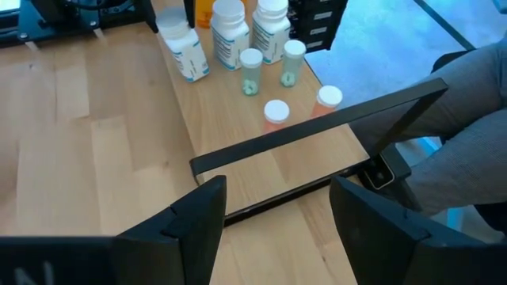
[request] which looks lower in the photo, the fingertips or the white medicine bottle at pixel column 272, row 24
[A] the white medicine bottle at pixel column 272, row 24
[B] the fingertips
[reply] B
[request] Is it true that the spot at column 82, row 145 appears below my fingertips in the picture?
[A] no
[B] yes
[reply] A
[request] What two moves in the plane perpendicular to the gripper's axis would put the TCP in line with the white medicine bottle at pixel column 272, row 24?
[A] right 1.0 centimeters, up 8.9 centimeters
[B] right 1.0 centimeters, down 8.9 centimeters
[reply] A
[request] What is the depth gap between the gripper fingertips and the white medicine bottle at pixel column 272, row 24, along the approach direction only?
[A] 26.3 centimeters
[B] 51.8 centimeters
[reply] A
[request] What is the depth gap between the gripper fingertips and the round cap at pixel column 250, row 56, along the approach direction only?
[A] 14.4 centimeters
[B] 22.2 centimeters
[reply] B
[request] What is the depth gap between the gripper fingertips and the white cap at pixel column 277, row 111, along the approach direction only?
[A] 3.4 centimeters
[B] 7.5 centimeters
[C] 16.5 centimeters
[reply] C
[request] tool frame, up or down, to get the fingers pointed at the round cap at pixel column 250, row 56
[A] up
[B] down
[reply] A
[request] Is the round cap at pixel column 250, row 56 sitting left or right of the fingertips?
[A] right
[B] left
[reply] B
